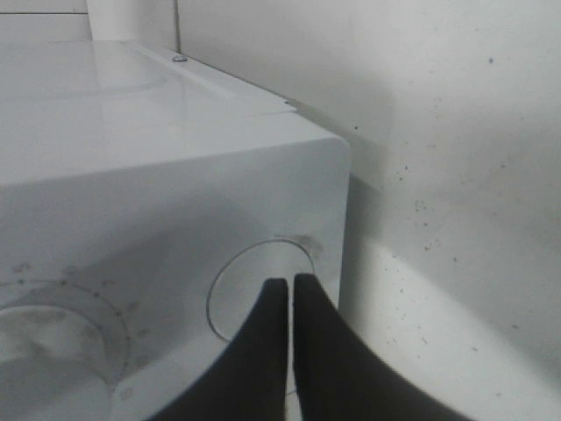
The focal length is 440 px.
Can you tell how far the round button seen at (246, 284) is from the camera? Give it in inches. Round it. Leave out the unit.
Answer:
5
Tell me the distance between the camera and the microwave seen at (176, 167). Give it in inches. Round it. Leave out the unit.
Answer:
4
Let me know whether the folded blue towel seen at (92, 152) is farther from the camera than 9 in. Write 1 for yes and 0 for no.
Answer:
Not found
